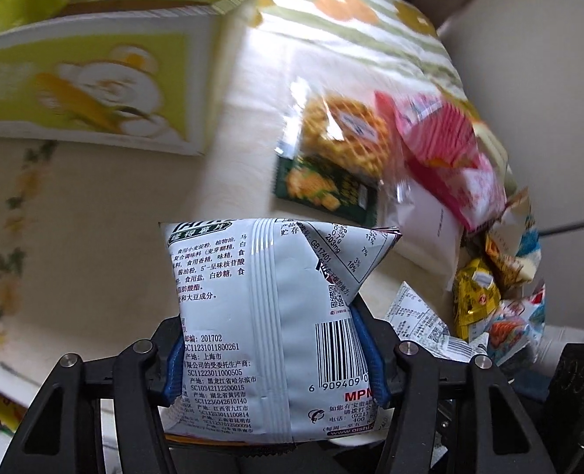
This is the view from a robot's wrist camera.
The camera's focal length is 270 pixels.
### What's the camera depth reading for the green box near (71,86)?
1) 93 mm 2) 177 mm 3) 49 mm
1)

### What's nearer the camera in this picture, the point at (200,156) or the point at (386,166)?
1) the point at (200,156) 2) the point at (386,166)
1)

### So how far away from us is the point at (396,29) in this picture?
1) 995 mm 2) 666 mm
2)

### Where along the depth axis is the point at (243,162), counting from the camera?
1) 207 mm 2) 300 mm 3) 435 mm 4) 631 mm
1)

